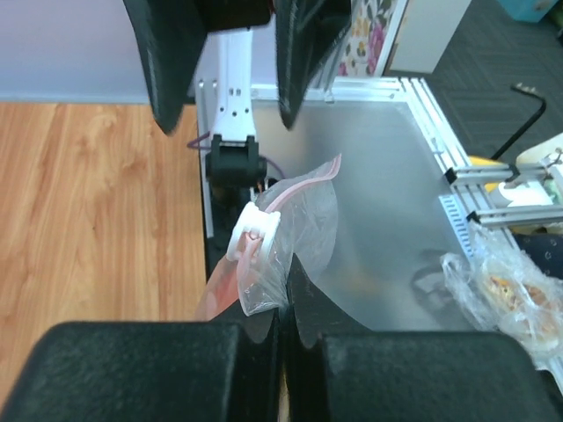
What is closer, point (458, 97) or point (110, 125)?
point (110, 125)

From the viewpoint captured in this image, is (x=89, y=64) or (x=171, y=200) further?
(x=89, y=64)

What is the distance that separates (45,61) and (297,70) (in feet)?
2.36

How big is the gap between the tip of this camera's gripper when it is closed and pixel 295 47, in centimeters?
8.5

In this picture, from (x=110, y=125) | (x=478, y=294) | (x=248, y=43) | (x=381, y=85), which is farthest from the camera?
(x=381, y=85)

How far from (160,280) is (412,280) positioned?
1.361 feet

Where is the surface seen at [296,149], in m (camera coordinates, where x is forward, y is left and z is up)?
(0.703, -0.019, 0.132)

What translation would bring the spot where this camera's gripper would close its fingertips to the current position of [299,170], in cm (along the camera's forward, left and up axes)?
(52.5, -2.5, 10.5)

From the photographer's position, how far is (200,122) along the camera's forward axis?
27.29 inches

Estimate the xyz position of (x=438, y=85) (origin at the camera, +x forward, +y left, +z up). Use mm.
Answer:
(2390, -1060, 898)

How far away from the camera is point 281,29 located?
0.410ft

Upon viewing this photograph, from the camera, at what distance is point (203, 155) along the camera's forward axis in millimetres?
649

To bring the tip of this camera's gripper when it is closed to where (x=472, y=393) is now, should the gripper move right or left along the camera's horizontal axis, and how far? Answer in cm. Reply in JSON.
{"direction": "right", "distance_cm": 1.7}

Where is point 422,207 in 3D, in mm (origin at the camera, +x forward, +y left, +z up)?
(685, -270, 13)

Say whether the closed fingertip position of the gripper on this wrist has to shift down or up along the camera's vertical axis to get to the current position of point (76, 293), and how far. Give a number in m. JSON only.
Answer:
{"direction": "down", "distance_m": 0.093}

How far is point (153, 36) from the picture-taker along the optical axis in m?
0.14

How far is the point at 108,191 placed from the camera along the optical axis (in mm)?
576

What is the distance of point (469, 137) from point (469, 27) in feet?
4.78

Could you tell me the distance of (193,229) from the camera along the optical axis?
570mm

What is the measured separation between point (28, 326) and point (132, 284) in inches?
5.31

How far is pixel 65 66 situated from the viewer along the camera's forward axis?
652 millimetres

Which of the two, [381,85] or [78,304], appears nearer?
[78,304]

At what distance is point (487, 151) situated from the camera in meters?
2.11

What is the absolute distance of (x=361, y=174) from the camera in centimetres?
69.8

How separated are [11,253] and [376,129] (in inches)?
28.06

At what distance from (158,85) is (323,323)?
0.400 ft

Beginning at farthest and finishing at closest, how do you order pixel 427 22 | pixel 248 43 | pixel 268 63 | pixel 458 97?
pixel 458 97, pixel 427 22, pixel 268 63, pixel 248 43
